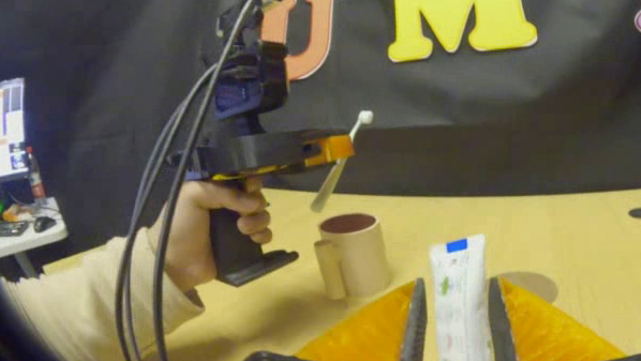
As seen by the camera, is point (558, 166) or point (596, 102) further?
point (558, 166)

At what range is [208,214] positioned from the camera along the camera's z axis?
272 mm

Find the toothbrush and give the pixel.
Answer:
[326, 191]

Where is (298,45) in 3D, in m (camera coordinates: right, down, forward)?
(-0.089, -0.431, 0.938)

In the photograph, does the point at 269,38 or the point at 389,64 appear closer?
the point at 389,64

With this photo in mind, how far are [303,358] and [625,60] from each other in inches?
28.64

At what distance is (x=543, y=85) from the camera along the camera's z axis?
1.784ft

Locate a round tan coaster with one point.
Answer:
[533,285]

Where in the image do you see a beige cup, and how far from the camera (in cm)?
(352, 255), 38.4 cm

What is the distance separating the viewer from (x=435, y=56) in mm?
691

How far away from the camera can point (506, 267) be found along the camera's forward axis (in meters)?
0.383

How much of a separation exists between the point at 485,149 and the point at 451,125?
0.307 feet

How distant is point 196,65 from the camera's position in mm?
1206

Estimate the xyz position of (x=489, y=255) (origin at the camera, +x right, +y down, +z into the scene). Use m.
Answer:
(0.222, 0.125, 0.424)

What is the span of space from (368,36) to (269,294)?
2.300 ft

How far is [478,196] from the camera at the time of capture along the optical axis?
69.7cm

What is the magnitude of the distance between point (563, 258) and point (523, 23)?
0.553 metres

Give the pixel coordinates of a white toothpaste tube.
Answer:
(461, 326)

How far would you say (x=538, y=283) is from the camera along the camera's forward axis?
1.069 feet

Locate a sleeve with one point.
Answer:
(64, 310)

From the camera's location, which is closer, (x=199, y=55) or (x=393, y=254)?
(x=393, y=254)

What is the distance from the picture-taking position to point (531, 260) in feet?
1.236
